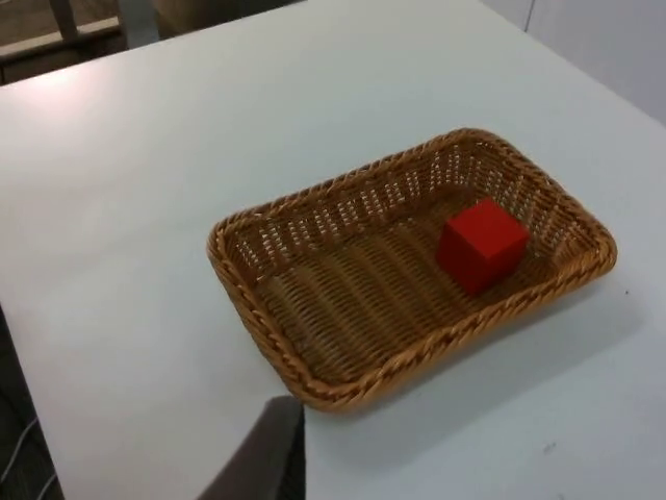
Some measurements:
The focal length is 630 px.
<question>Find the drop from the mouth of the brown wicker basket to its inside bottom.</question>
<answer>Approximately 2 inches.</answer>
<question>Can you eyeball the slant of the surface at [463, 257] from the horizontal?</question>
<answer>Approximately 90°.</answer>
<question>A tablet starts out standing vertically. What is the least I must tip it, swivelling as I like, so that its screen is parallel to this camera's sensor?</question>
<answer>Approximately 48°.</answer>
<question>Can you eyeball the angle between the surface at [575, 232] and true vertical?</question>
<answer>Approximately 19°.</answer>
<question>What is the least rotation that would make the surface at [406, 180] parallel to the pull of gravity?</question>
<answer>Approximately 15°.</answer>
